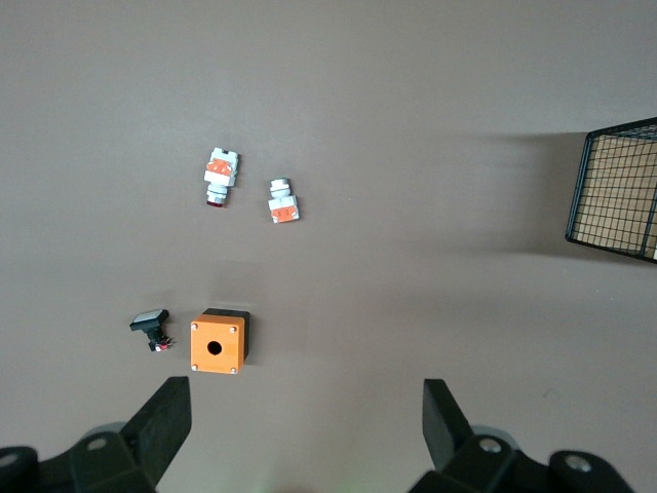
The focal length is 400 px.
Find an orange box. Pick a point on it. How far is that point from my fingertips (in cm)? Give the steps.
Where the fingertips would meet: at (306, 401), depth ≈ 16.4 cm
Orange box: at (220, 331), depth ≈ 57.6 cm
Ahead = object depth - fingertip depth = 57.6 - 16.4 = 41.2 cm
Right of the fingertips ≈ -15.1 cm
Down from the fingertips ≈ 5.4 cm
Total distance = sqrt(ahead^2 + right^2 + down^2) = sqrt(41.2^2 + (-15.1)^2 + 5.4^2) = 44.2 cm
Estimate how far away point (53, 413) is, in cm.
68.1
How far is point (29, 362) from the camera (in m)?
0.67
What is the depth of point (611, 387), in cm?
61.8
